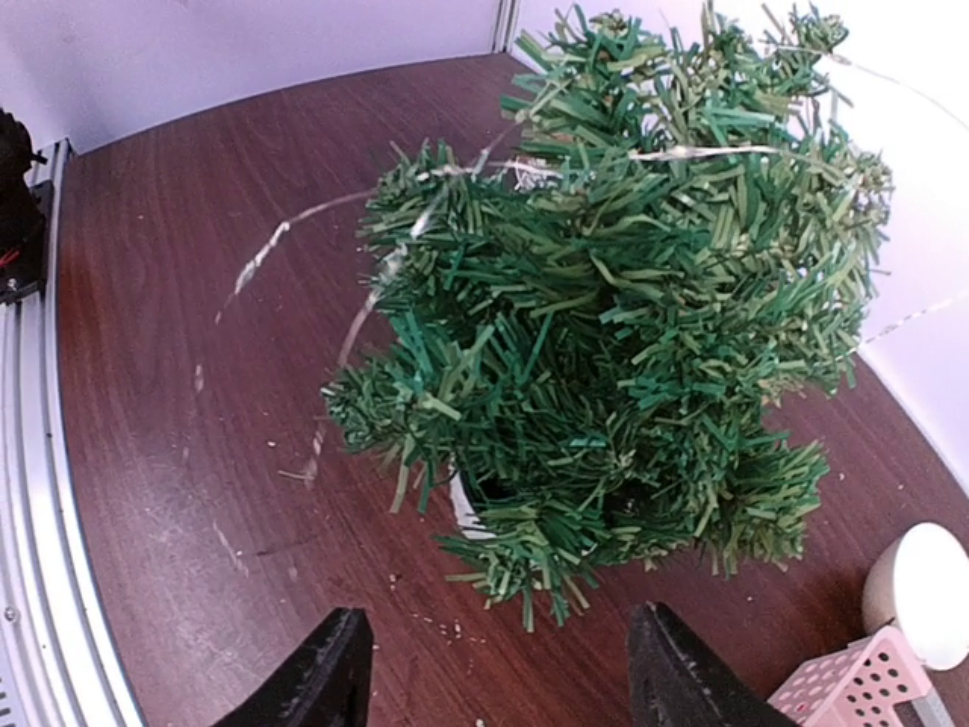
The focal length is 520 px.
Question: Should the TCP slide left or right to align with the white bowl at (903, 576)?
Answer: It's right for the white bowl at (903, 576).

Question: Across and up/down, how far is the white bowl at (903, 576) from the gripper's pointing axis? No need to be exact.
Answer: The gripper should go 29 cm right and 16 cm down.

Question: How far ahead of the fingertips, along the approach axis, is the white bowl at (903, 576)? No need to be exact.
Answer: The white bowl at (903, 576) is 11 cm ahead.

